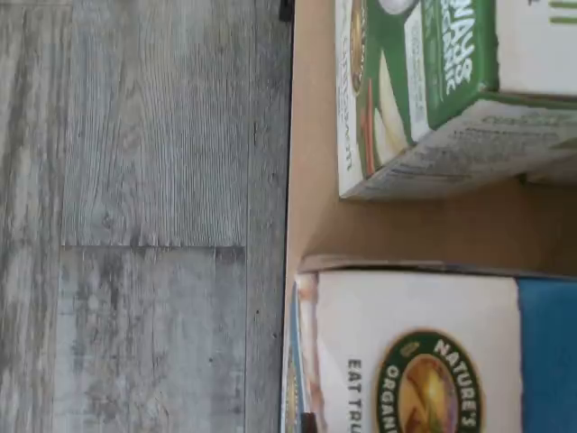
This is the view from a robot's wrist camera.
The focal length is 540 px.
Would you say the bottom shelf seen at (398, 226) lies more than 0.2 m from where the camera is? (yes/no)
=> Yes.
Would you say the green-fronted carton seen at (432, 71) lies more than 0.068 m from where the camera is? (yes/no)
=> Yes.
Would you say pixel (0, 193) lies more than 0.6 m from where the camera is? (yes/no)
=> No.
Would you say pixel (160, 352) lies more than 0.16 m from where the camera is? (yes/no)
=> Yes.
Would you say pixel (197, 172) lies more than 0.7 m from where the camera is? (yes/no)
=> No.
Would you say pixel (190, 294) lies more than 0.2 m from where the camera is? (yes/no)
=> Yes.
